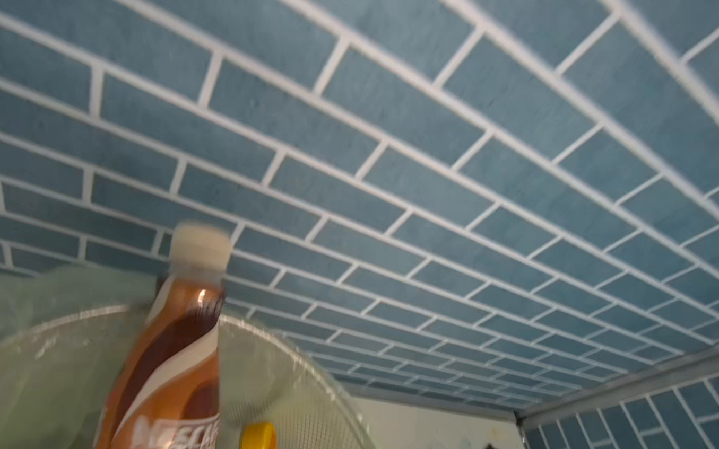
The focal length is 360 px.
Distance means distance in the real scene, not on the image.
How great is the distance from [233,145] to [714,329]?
72.4 cm

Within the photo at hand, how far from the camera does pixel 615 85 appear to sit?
0.276 metres

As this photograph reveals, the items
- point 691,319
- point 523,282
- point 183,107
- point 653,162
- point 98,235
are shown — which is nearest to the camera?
point 183,107

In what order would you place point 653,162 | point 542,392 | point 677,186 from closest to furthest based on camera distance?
point 653,162 → point 677,186 → point 542,392

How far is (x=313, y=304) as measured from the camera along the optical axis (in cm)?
42.3

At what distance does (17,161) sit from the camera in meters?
0.232

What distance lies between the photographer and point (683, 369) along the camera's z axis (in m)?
0.676

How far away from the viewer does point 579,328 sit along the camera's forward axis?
1.809 feet

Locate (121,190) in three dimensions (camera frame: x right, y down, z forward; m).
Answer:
(-0.194, -0.026, 0.265)

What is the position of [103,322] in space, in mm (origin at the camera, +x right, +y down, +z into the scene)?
(-137, 49, 167)

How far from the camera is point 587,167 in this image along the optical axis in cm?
32.7

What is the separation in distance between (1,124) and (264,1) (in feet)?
0.643

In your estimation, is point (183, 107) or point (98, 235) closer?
point (183, 107)

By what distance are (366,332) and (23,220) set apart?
1.315 ft

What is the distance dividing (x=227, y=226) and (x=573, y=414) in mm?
811

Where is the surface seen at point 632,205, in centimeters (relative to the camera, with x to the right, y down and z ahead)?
(23.7, -1.3, 36.8)

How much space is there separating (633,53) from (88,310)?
34.9 centimetres

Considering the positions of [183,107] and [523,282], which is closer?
[183,107]

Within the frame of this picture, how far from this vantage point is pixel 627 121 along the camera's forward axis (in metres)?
0.300

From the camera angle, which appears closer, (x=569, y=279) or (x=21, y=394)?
(x=21, y=394)

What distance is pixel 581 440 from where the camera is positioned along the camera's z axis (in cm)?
76.2

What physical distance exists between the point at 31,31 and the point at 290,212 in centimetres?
20.1

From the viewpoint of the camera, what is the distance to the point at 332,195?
0.306m
